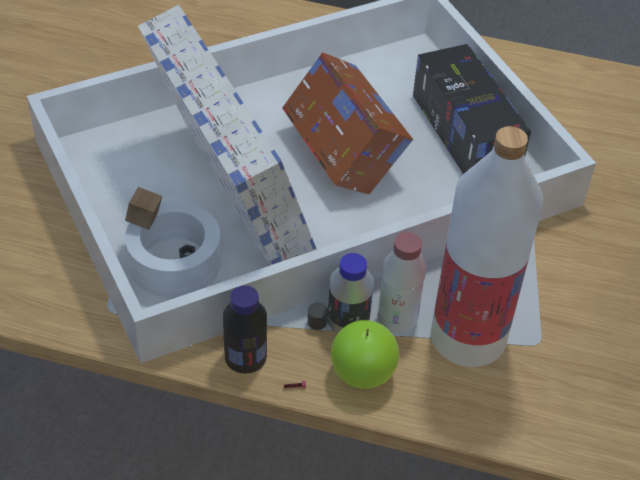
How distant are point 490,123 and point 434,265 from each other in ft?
0.67

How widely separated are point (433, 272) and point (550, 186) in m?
0.18

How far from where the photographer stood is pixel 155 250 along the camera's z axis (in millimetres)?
1394

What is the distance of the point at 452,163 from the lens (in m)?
1.51

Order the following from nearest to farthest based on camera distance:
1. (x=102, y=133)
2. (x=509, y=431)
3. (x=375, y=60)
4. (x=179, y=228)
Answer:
(x=509, y=431) < (x=179, y=228) < (x=102, y=133) < (x=375, y=60)

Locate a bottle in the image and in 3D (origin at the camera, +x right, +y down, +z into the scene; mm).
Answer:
[486,253], at (167, 14, 1156)

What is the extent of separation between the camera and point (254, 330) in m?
1.23

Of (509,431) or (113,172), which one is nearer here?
(509,431)

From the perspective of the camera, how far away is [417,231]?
134.9cm

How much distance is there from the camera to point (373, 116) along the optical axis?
1406mm

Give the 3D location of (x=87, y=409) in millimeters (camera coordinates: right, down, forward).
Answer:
(-412, 301, 2042)

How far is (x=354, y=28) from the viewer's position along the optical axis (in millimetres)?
1625

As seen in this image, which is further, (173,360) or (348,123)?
(348,123)

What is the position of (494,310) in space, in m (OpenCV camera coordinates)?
(0.185, 0.075, 1.224)

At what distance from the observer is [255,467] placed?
6.482 feet

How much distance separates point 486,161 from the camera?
3.673 feet

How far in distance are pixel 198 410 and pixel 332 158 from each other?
770 millimetres

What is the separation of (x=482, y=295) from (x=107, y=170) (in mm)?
544
